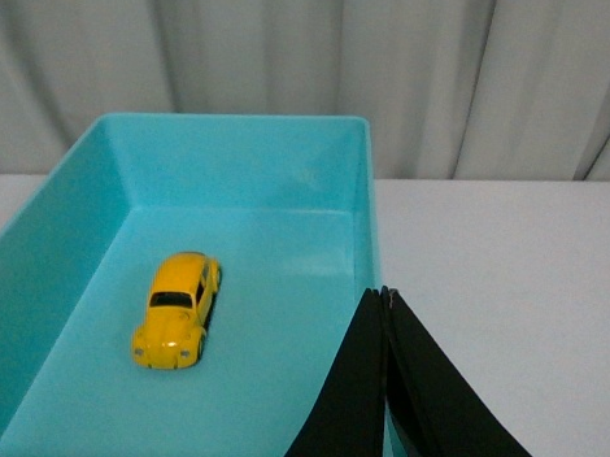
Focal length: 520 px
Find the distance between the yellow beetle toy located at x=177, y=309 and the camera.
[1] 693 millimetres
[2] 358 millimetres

[2] 358 millimetres

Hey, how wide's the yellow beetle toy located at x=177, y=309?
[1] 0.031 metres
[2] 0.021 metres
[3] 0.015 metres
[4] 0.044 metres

[4] 0.044 metres

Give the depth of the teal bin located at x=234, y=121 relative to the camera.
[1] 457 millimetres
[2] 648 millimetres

[1] 457 millimetres

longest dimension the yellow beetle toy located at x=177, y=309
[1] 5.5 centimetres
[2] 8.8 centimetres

[2] 8.8 centimetres

